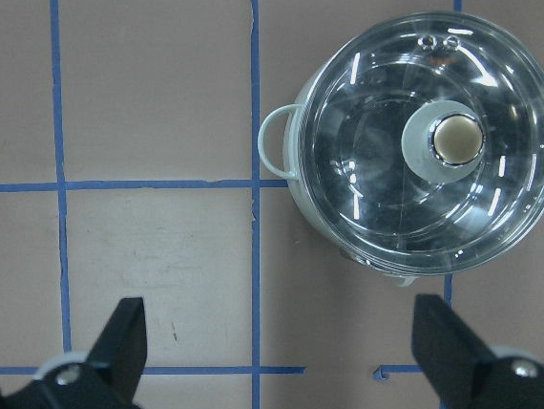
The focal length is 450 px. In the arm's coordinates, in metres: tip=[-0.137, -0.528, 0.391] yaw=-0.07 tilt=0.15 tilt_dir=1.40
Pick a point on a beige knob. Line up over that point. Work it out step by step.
Beige knob: at (458, 135)
Spot straight below the gripper: (258, 215)
Gap right in the image ~ 0.150 m
Gap up in the image ~ 0.076 m
Image right, in the arm's axes = (cos(yaw), sin(yaw)) = (cos(-0.07), sin(-0.07)) = (0.998, -0.070)
Image up, in the arm's axes = (-sin(yaw), cos(yaw)) = (0.070, 0.998)
Move = gap right * image right + gap up * image up = 0.150 * (0.998, -0.070) + 0.076 * (0.070, 0.998) = (0.155, 0.065) m
New position = tip + move = (-0.137, -0.528) + (0.155, 0.065) = (0.018, -0.463) m
Distance to move = sqrt(0.155**2 + 0.065**2) = 0.168 m
Lined up before moving (within 0.02 m)? 0.168 >= 0.02, so no
